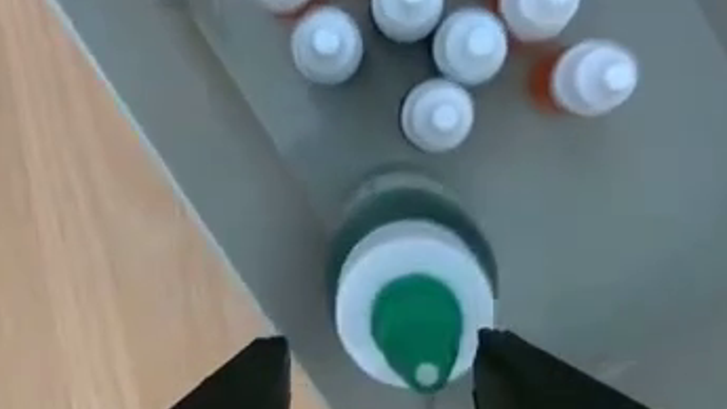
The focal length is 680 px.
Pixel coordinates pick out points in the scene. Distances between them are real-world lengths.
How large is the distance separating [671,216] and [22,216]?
204 millimetres

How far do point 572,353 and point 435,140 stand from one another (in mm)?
92

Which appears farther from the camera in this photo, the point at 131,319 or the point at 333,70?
the point at 131,319

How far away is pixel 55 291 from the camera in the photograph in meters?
0.220

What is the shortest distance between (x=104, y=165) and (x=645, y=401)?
0.614ft

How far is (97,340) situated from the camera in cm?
22.3

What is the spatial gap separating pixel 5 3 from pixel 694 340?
23.8cm

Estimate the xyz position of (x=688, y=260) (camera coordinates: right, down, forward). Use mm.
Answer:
(98, 17, 214)

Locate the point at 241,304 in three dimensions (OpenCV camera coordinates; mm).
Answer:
(-40, 33, 220)

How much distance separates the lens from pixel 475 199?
0.695 feet

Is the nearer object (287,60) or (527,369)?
(527,369)

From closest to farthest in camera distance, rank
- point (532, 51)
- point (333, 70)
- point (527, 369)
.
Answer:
point (527, 369) < point (333, 70) < point (532, 51)

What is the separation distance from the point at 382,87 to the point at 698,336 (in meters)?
0.124

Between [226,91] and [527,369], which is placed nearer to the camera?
[527,369]

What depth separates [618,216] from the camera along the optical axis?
8.34 inches

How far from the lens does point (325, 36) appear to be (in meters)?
0.169

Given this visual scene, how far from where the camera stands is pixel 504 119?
20.7 cm

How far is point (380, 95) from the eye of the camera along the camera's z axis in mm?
207

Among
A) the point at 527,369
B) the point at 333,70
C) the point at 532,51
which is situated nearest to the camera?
the point at 527,369

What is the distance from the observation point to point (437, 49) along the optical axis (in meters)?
0.177

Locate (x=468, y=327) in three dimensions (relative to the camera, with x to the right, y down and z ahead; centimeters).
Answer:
(1.7, 2.0, 11.4)

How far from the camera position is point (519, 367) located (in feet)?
0.297
